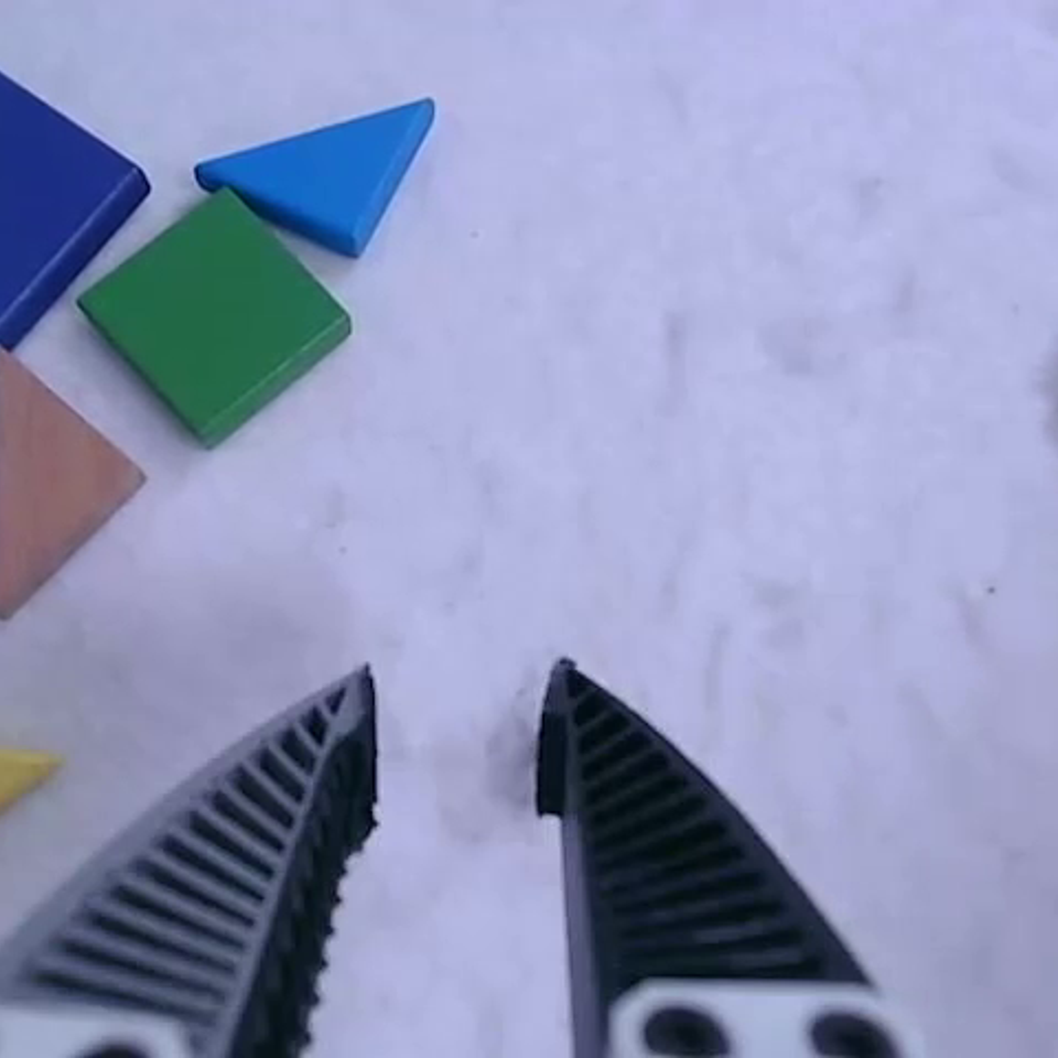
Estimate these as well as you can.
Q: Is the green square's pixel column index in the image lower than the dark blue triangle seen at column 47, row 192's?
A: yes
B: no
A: B
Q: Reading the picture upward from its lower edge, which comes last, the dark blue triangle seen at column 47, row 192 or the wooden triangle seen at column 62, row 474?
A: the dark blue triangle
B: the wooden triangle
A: A
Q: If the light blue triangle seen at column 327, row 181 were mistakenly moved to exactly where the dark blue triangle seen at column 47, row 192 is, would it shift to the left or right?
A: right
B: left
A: B
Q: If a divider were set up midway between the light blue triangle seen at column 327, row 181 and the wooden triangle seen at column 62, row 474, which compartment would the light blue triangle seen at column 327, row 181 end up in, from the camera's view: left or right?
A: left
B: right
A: B
